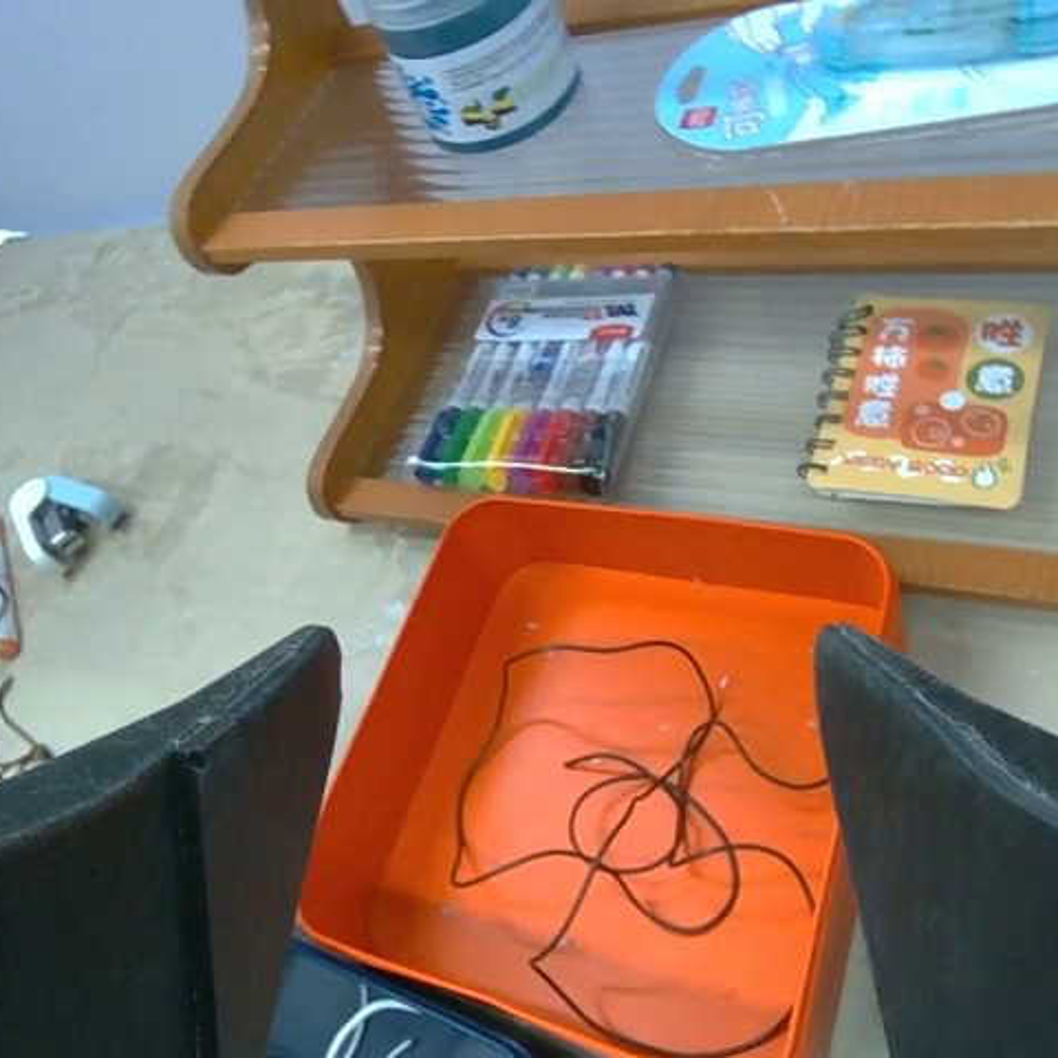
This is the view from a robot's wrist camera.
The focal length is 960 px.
Operator: Ignore everything else; how wide is the small notebook at [933, 375]? In centimeters, please.
Robot: 8.2 cm
Operator: If you measured straight from the orange tray at [549, 571] to the small notebook at [933, 375] with a ruler, what would you get? In centimeters, please.
Robot: 18.7 cm
